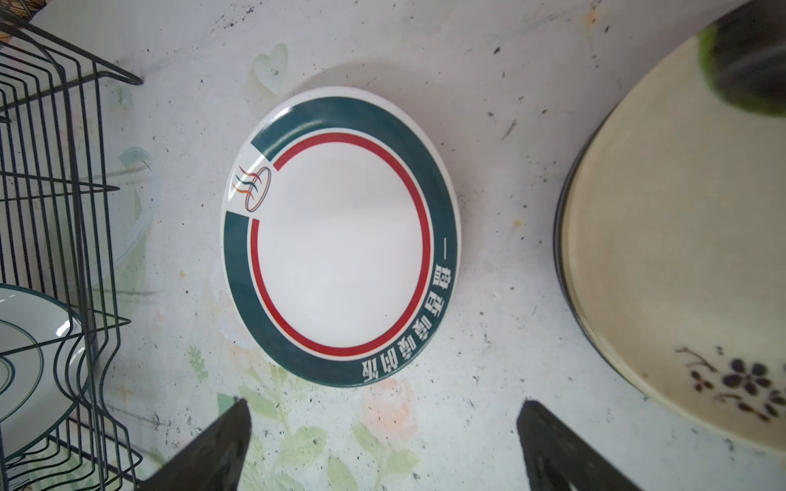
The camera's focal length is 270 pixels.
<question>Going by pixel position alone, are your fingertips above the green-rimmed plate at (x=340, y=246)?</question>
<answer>no</answer>
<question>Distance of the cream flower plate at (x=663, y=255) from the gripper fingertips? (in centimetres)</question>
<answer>13.2cm</answer>
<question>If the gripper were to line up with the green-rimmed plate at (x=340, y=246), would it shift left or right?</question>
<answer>left</answer>
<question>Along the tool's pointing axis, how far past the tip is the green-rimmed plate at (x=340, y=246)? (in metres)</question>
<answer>0.108m</answer>
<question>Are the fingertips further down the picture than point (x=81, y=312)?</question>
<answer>yes</answer>
